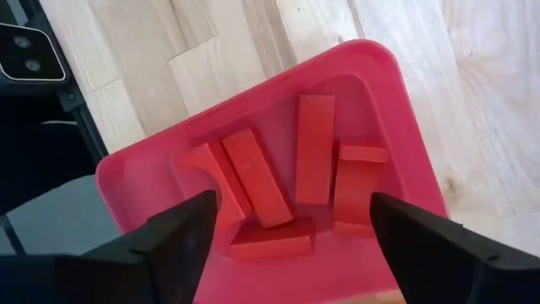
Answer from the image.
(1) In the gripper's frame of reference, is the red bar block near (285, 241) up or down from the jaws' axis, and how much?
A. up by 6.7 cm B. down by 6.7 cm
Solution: B
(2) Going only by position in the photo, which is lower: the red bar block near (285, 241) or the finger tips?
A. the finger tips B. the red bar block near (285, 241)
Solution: B
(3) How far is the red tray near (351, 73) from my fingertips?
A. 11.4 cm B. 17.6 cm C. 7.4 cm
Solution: A
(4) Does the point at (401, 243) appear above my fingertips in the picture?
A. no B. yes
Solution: A
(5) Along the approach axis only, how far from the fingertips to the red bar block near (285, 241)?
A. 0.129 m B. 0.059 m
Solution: B
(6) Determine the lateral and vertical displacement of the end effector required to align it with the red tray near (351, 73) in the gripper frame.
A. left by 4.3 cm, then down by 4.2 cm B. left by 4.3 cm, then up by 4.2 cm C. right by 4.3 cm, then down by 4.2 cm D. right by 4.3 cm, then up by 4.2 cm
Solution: D
